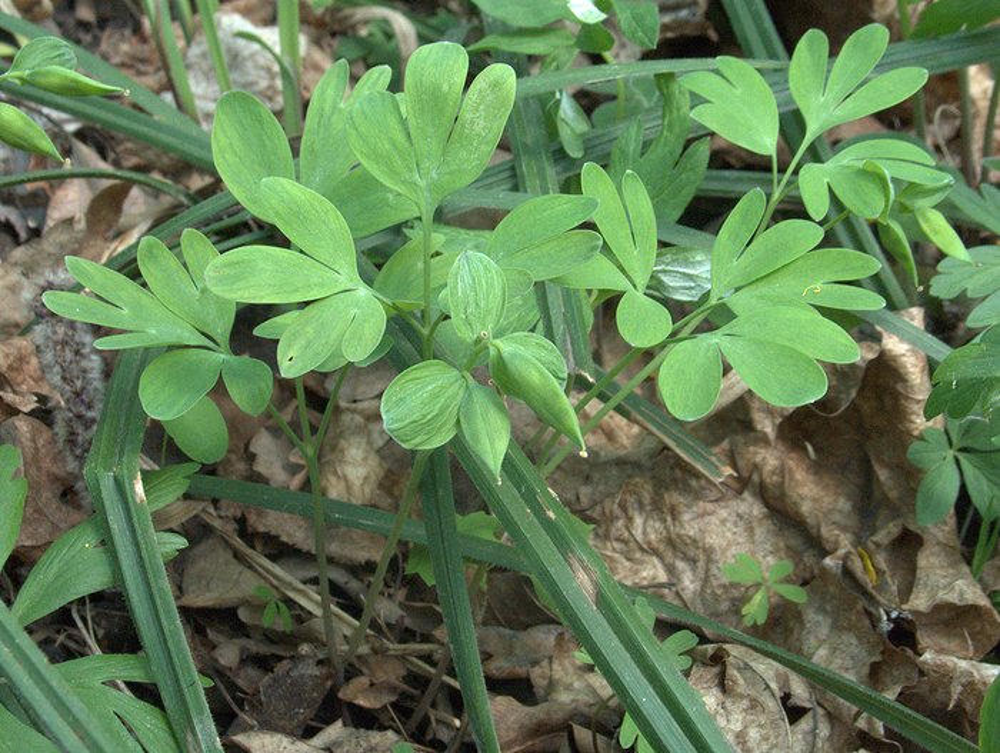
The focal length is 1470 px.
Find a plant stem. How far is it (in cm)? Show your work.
Pixel: (387, 555)
Endpoints: (347, 663), (425, 452)
Size in pixels = sqrt((425 - 347)^2 + (663 - 452)^2) = 225 px
Physical size ≈ 4.7 cm
Distance = focal length * physical size / size in pixels = 1470 * 4.7 / 225 = 30.7 cm
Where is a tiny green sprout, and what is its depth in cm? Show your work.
Pixel: (766, 585)
Endpoints: (723, 565), (803, 603)
Size in pixels = sqrt((803 - 723)^2 + (603 - 565)^2) = 89 px
Physical size ≈ 2.1 cm
Distance = focal length * physical size / size in pixels = 1470 * 2.1 / 89 = 34.7 cm
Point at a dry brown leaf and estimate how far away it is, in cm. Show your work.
Pixel: (687, 535)
Endpoints: (573, 506), (813, 569)
Size in pixels = sqrt((813 - 573)^2 + (569 - 506)^2) = 248 px
Physical size ≈ 6.3 cm
Distance = focal length * physical size / size in pixels = 1470 * 6.3 / 248 = 37.3 cm
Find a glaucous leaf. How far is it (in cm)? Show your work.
Pixel: (120, 309)
Endpoints: (50, 290), (212, 346)
Size in pixels = sqrt((212 - 50)^2 + (346 - 290)^2) = 171 px
Physical size ≈ 3.3 cm
Distance = focal length * physical size / size in pixels = 1470 * 3.3 / 171 = 28.4 cm
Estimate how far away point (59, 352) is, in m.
0.351
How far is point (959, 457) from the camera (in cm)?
35.2
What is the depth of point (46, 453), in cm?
35.0
